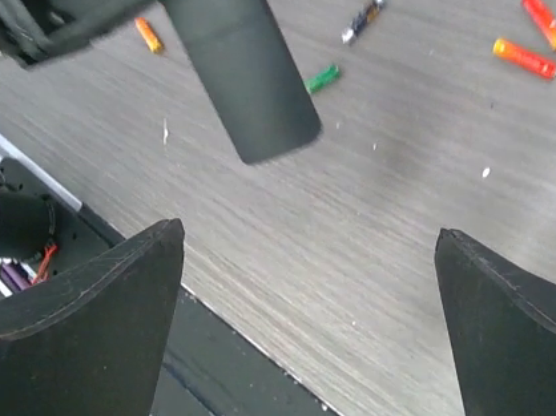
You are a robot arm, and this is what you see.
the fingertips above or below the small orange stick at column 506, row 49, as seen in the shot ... Below.
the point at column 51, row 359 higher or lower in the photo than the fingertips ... Lower.
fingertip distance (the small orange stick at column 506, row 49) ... 25 cm.
